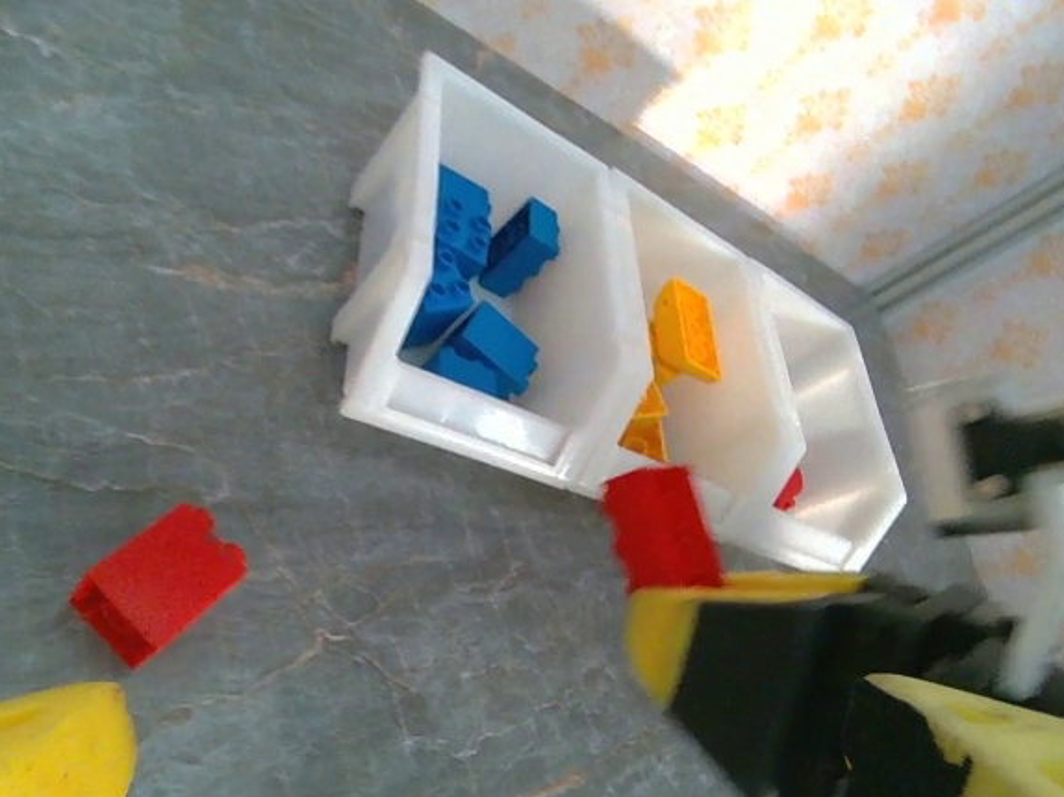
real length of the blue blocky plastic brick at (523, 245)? close to 5.6 centimeters
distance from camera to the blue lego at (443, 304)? Somewhere near 33.7 centimeters.
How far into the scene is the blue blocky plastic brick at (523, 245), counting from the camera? Estimated at 39.0 centimeters.
